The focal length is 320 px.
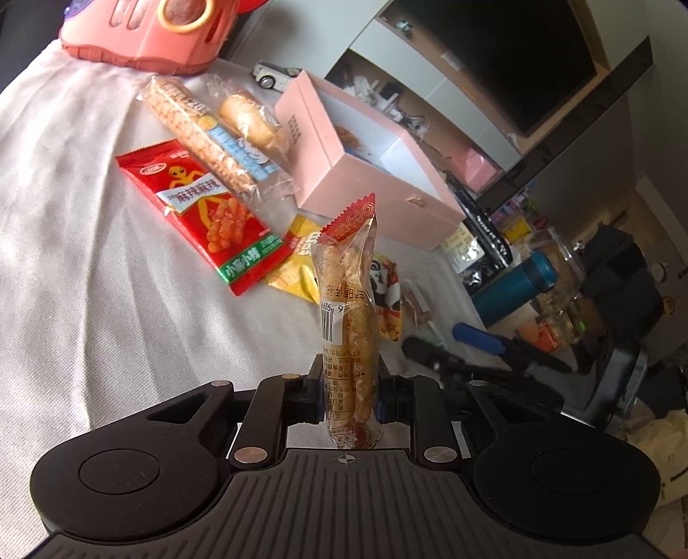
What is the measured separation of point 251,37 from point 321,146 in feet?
4.23

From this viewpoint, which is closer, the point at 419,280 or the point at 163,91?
the point at 163,91

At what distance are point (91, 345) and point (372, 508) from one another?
143mm

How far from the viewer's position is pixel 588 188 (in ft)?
9.38

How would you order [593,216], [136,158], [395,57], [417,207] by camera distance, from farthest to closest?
1. [593,216]
2. [395,57]
3. [417,207]
4. [136,158]

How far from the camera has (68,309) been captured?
0.11 meters

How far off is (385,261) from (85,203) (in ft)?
0.75

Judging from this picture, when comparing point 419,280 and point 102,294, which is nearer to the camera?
point 102,294

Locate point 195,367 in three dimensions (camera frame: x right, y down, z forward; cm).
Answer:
(-7.5, 4.2, 14.7)

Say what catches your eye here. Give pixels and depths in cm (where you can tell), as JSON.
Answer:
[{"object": "rice-cracker pack", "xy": [349, 310], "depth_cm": 9.9}, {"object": "pink box", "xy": [387, 172]}]

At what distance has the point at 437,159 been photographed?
2149mm

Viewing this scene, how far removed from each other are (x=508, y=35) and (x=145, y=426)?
2232 millimetres

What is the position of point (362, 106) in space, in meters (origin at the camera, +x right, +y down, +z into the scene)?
(0.026, -0.248, 0.402)

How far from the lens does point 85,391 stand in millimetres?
102

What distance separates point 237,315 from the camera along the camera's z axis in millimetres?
182

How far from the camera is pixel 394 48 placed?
1.25 m

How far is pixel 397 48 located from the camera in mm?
1256

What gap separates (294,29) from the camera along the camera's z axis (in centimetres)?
106.8
